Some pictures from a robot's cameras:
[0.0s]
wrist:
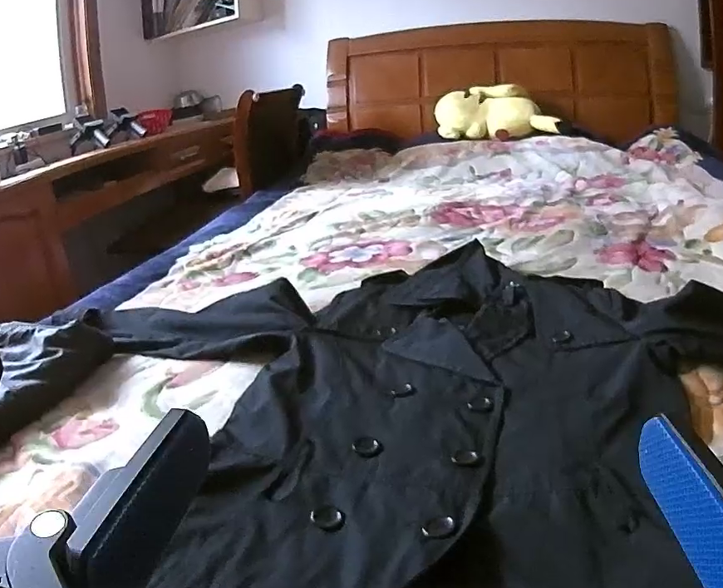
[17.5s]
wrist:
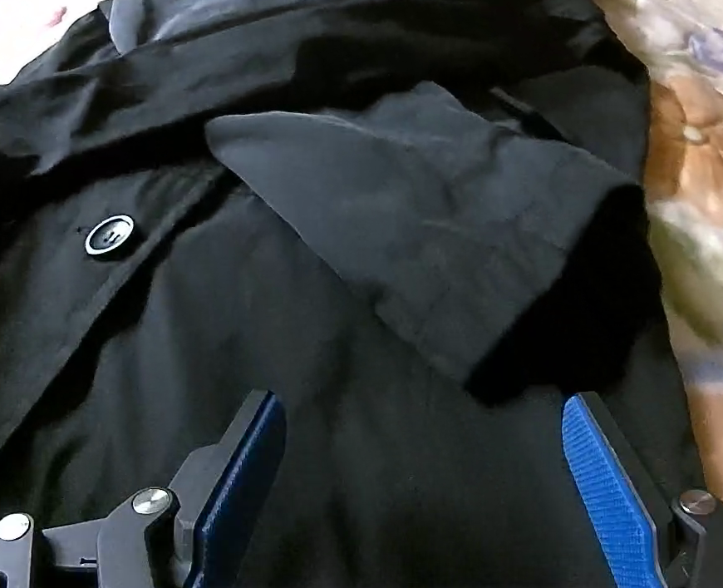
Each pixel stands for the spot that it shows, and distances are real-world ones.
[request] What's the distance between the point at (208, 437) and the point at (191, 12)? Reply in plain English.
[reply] That's roughly 317 mm.
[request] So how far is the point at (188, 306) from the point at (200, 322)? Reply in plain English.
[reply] Just about 9 mm.
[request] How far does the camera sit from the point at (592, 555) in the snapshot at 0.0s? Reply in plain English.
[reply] Roughly 278 mm.
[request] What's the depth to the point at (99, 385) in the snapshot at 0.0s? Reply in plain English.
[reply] I'd estimate 615 mm.
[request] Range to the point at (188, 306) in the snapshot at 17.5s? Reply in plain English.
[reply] Roughly 167 mm.
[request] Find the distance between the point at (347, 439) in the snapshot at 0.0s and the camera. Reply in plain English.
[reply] The camera is 460 mm from the point at (347, 439) in the snapshot at 0.0s.
